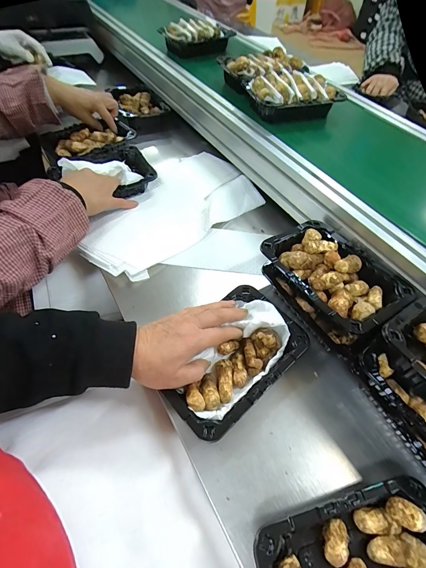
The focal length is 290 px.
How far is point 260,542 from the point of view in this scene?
0.261m

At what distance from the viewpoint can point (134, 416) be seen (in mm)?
370

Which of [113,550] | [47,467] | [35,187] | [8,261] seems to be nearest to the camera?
[113,550]

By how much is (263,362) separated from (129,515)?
0.724 feet

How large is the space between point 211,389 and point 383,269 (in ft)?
0.949

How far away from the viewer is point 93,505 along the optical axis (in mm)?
303

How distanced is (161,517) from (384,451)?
10.64 inches

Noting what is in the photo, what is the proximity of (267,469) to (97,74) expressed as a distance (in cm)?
111.7

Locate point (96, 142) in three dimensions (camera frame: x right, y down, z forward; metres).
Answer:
(-0.266, -0.322, 0.653)

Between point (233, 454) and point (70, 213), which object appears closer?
point (233, 454)

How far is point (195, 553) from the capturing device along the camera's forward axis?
30.2cm

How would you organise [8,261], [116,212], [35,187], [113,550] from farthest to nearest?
[116,212] → [35,187] → [8,261] → [113,550]

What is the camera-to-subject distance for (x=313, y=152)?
676 millimetres

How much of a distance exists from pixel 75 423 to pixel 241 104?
26.07 inches

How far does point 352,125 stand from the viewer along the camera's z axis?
2.167 ft

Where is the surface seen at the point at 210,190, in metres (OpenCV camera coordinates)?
(-0.006, -0.192, 0.594)

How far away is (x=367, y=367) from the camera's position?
13.19 inches

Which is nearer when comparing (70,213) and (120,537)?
(120,537)

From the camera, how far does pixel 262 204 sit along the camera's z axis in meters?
0.602

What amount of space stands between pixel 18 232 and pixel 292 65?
66.2 centimetres

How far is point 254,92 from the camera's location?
580 millimetres

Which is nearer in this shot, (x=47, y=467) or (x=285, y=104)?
(x=47, y=467)

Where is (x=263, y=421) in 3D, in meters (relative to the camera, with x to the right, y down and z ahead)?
(0.062, 0.169, 0.354)
